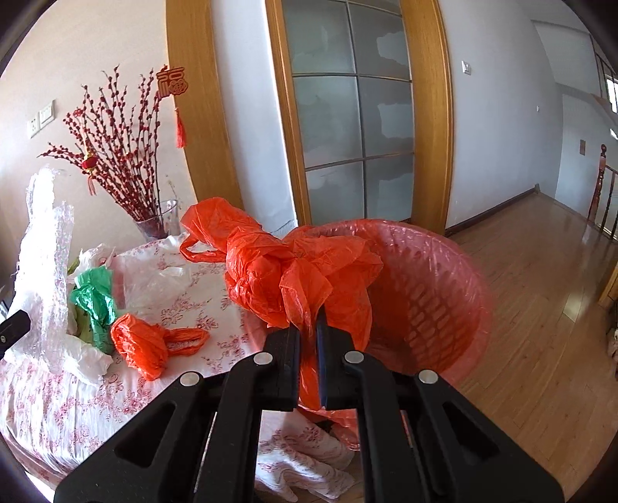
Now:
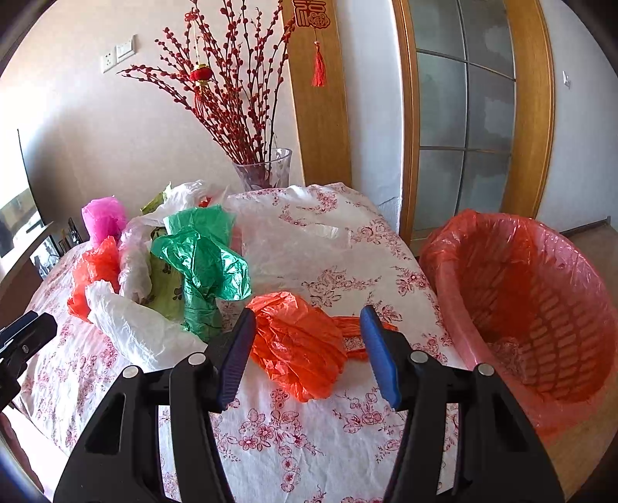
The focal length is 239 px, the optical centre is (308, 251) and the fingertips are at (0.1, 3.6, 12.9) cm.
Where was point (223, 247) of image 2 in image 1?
[105, 293]
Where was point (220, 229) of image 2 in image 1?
[105, 281]
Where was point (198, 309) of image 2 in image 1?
[98, 333]
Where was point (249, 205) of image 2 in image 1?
[131, 259]
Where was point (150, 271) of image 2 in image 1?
[75, 315]
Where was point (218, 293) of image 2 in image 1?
[108, 322]
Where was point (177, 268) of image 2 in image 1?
[86, 309]
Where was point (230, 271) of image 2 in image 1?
[109, 307]
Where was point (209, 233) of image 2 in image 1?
[99, 285]
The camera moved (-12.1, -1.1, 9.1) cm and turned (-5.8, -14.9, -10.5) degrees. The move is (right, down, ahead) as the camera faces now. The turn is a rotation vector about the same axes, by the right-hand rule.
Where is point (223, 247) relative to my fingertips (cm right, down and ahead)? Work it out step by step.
Match in image 1: (105, 293)
Lens distortion: too large to triangulate
Depth by eye ≈ 16.8 cm
Right of the camera ≈ -6.2 cm
Down from the camera ≈ -0.3 cm
From the fingertips = (right, down, depth) − fingertips = (-6.2, -0.3, 16.8) − (0.1, 3.6, 12.9) = (-6.3, -3.9, 3.9) cm
Between the fingers? no
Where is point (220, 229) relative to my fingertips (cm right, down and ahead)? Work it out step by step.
Match in image 1: (105, 281)
Lens distortion: too large to triangulate
Depth by eye ≈ 18.1 cm
Right of the camera ≈ -7.0 cm
Down from the camera ≈ -1.8 cm
From the fingertips = (right, down, depth) − fingertips = (-7.0, -1.8, 18.1) − (0.1, 3.6, 12.9) = (-7.1, -5.4, 5.2) cm
Between the fingers? no
